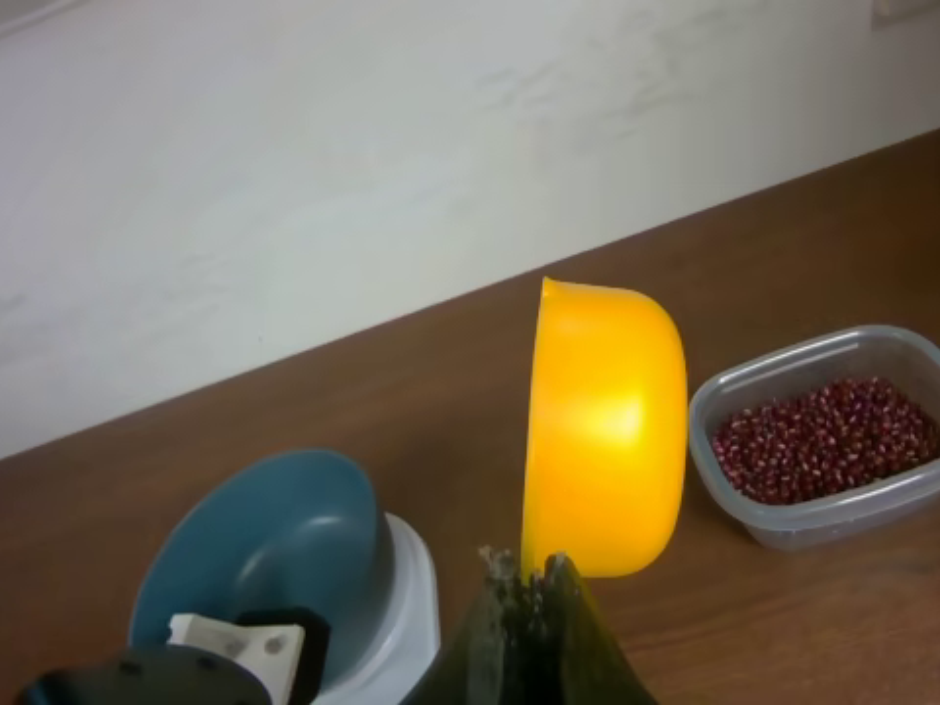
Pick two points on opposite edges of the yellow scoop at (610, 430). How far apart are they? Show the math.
Actual span: about 2.9 cm
Edge pixels: (530, 424), (686, 436)
Apparent span = sqrt((686 - 530)^2 + (436 - 424)^2) = 156 px
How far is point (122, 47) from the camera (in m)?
0.502
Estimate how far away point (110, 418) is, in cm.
73.7
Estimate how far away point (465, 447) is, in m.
0.545
